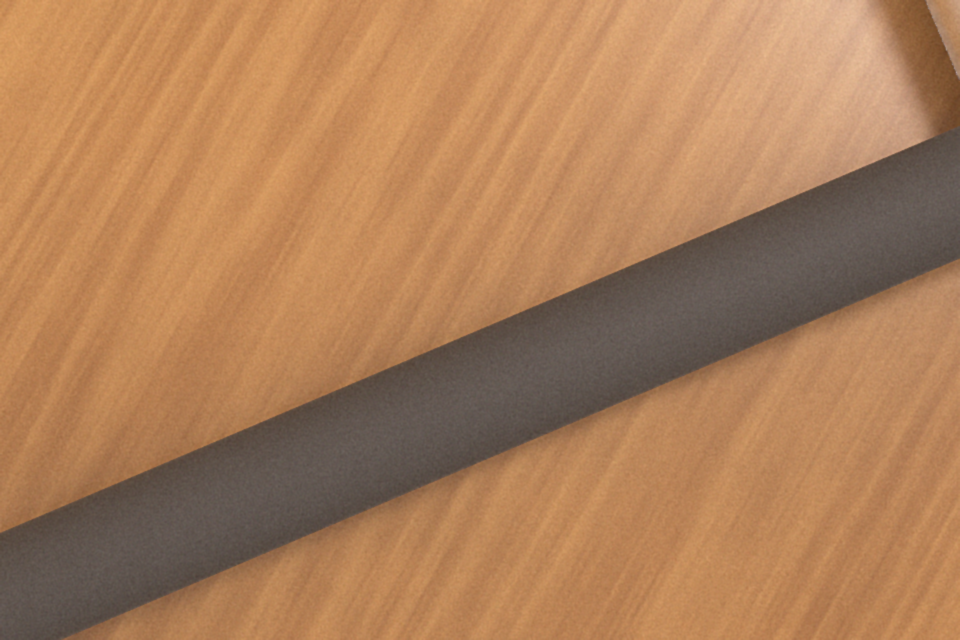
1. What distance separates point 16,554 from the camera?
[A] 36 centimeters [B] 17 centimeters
A
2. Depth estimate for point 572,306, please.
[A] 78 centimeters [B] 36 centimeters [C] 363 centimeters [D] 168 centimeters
B
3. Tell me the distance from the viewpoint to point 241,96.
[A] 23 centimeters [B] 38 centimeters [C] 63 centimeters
B
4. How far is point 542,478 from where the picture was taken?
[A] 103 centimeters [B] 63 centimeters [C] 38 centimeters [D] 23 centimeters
C
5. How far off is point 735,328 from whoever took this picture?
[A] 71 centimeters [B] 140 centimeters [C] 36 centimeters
C
